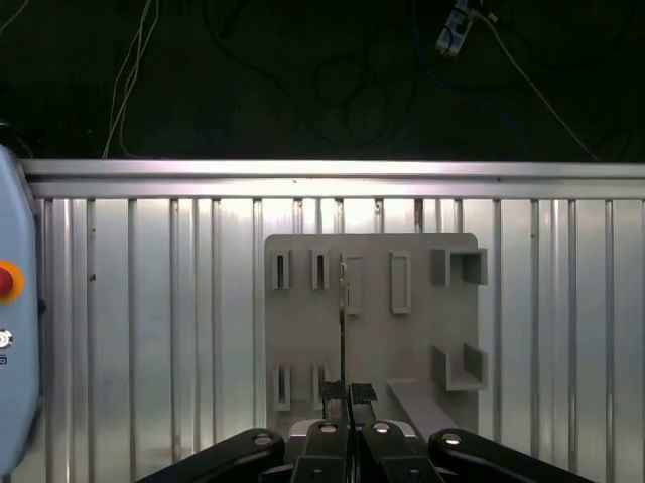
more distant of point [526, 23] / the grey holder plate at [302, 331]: point [526, 23]
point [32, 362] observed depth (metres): 0.346
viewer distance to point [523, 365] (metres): 0.401
